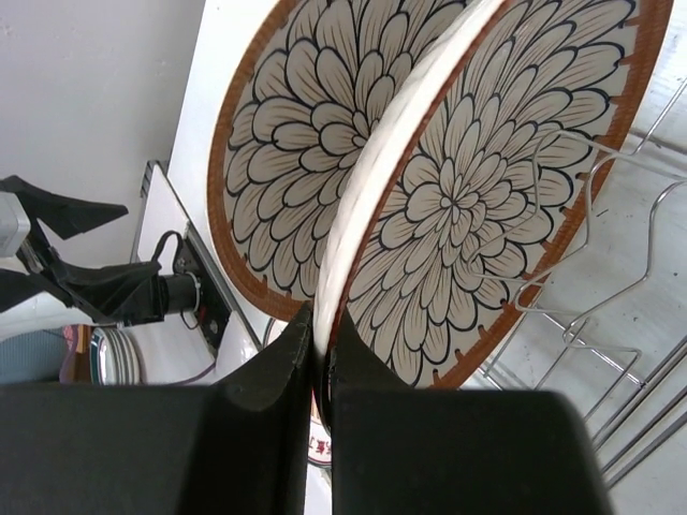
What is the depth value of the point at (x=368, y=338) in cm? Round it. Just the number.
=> 19
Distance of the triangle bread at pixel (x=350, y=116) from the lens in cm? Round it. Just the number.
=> Not found.
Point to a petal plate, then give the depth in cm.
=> (x=472, y=204), 18 centimetres
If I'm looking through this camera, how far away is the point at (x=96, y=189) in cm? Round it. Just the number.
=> 82
